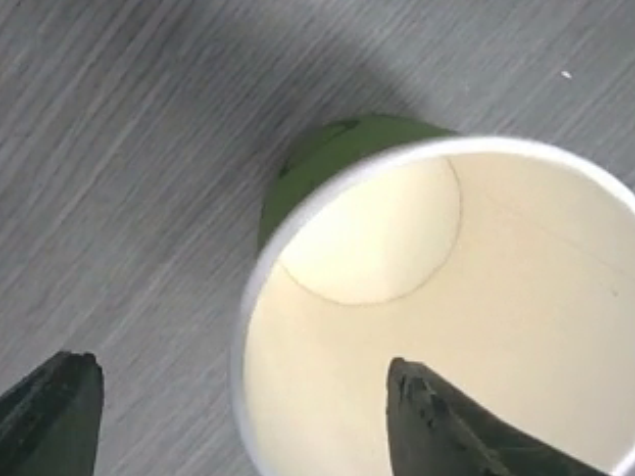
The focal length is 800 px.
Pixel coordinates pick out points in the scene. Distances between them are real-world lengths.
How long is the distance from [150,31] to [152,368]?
109mm

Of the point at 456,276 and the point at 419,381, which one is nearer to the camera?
the point at 419,381

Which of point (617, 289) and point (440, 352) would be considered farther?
point (440, 352)

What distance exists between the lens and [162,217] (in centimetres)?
25.0

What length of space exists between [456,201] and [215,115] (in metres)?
0.080

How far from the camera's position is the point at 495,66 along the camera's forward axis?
249mm

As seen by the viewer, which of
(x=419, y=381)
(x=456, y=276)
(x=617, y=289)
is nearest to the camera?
(x=419, y=381)

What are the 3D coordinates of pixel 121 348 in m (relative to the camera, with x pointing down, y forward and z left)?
(0.037, 0.262, 0.065)

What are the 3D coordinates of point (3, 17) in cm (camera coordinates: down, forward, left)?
(-6.3, 22.6, 9.0)

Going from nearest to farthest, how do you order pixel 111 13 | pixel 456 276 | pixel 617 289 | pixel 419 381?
pixel 419 381 → pixel 617 289 → pixel 111 13 → pixel 456 276

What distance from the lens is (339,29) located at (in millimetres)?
240

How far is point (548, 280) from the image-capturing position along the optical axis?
0.201m

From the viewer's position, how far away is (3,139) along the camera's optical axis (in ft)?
0.776

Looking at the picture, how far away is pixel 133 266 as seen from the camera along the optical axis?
0.254 m

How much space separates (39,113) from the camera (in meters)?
0.235

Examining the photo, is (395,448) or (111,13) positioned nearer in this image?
(395,448)

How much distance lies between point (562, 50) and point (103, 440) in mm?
196

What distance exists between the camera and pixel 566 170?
0.151 m

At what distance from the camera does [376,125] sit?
0.229 meters

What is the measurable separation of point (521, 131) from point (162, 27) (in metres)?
0.114

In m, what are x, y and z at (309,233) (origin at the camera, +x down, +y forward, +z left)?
(-0.001, 0.255, 0.003)

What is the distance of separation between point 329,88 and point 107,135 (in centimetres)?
6.9

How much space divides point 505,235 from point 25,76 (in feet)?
0.478
